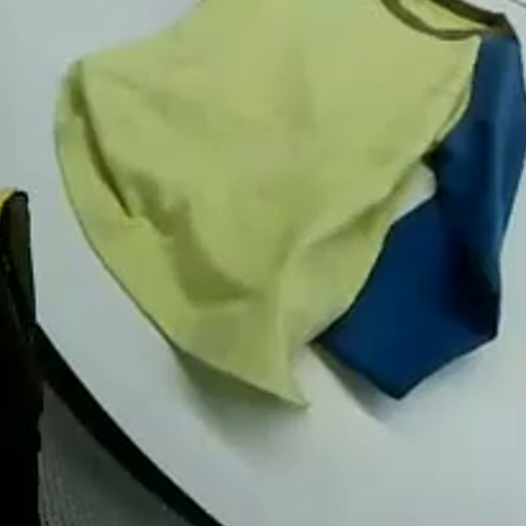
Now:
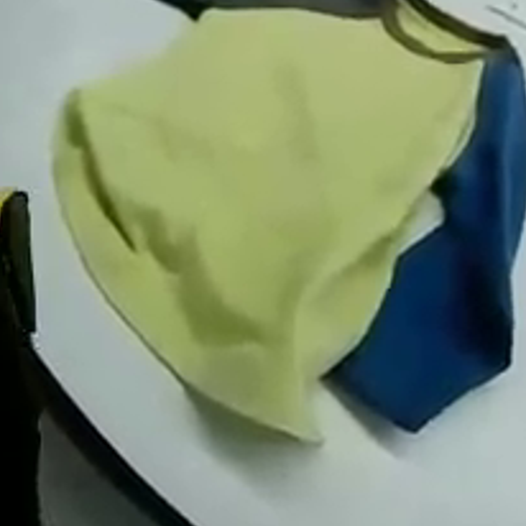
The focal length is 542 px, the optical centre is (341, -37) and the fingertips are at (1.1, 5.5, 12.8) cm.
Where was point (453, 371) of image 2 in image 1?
[439, 340]
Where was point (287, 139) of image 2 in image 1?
[283, 110]
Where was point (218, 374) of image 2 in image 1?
[207, 334]
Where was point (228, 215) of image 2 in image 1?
[222, 183]
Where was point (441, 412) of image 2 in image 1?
[426, 379]
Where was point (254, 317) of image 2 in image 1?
[243, 280]
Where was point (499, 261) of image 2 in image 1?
[489, 233]
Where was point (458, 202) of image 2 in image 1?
[450, 175]
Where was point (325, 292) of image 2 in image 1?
[314, 258]
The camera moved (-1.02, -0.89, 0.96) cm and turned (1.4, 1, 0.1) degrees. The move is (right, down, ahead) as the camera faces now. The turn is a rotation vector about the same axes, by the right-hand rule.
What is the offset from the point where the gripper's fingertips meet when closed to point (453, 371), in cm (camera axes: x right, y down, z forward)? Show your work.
In image 1: (439, 340)
Lens distortion: too large to triangulate
Depth ≈ 21.9 cm
Right of the camera ≈ 5.8 cm
Down from the camera ≈ 21.4 cm
Offset = (right, down, depth) − fingertips = (5.8, 21.4, 21.9) − (1.1, 5.5, 12.8) = (4.7, 15.9, 9.1) cm
Between the fingers? no
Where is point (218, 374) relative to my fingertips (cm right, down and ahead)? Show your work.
In image 1: (207, 334)
Lens distortion: too large to triangulate
Depth ≈ 20.2 cm
Right of the camera ≈ -6.0 cm
Down from the camera ≈ 20.0 cm
Offset = (right, down, depth) − fingertips = (-6.0, 20.0, 20.2) − (1.1, 5.5, 12.8) = (-7.1, 14.5, 7.4) cm
Between the fingers? no
